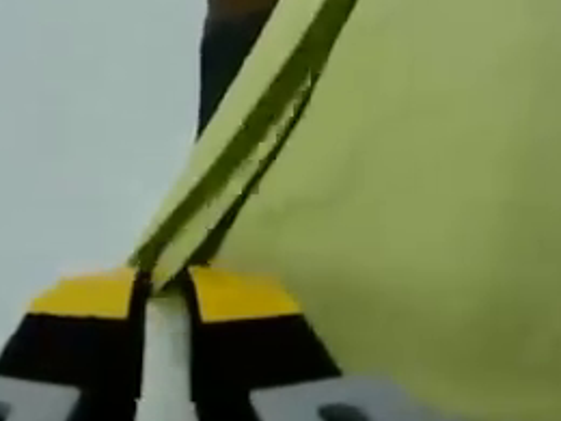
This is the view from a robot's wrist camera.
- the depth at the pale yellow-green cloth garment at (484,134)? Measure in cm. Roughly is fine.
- 15 cm.
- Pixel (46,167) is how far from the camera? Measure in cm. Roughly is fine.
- 17 cm.
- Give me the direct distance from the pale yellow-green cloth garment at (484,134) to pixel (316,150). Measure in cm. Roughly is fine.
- 6 cm.
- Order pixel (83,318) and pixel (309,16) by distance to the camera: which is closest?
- Pixel (83,318).
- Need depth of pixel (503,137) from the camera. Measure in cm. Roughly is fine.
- 15 cm.
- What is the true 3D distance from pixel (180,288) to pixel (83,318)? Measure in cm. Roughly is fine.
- 6 cm.
